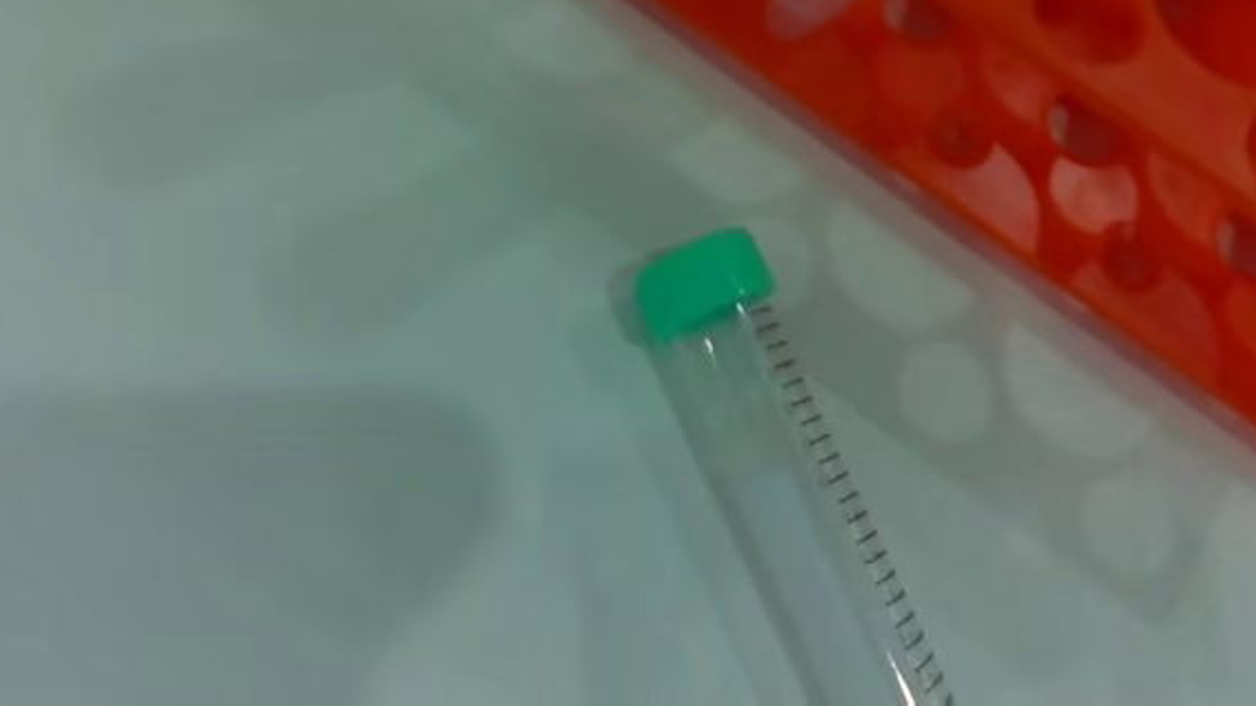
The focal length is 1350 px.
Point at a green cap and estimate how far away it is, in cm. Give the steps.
Location: (698, 281)
Edge pixels: (639, 313), (761, 252)
Apparent span = √((761 − 639)² + (313 − 252)²) = 136 px
True span ≈ 2.1 cm
Depth = focal length × true span / apparent span = 1350 × 2.1 / 136 = 20.8 cm
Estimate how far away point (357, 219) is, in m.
0.214
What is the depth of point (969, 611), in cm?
21.4
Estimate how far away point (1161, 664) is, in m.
0.218
